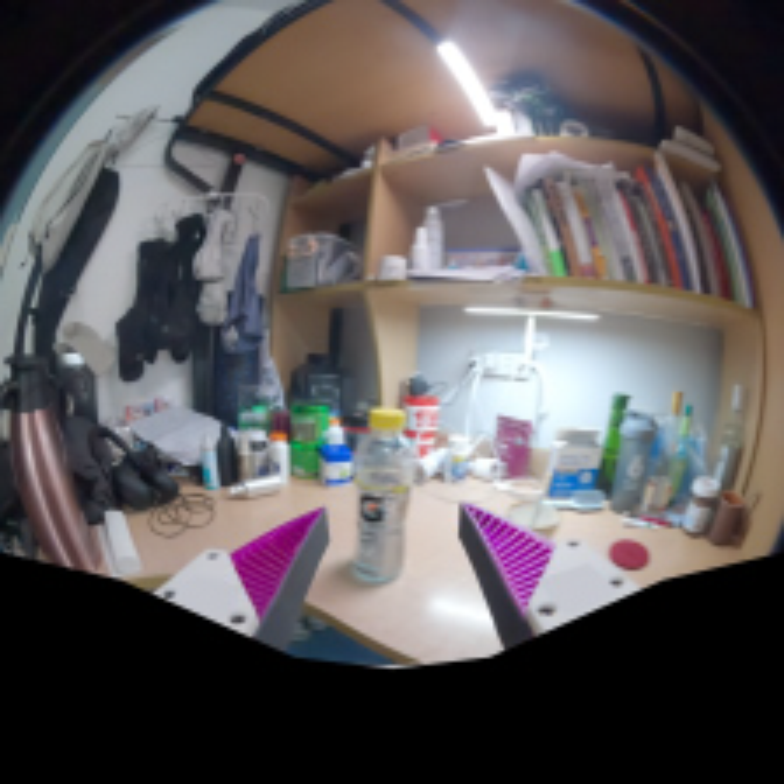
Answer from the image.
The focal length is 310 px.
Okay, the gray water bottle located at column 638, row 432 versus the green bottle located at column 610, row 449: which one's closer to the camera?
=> the gray water bottle
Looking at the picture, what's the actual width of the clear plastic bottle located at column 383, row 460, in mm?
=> 58 mm
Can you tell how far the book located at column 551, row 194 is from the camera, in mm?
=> 496 mm
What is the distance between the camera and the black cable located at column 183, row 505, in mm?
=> 453 mm
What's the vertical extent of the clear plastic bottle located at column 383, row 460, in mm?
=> 220 mm
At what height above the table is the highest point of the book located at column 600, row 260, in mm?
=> 688 mm
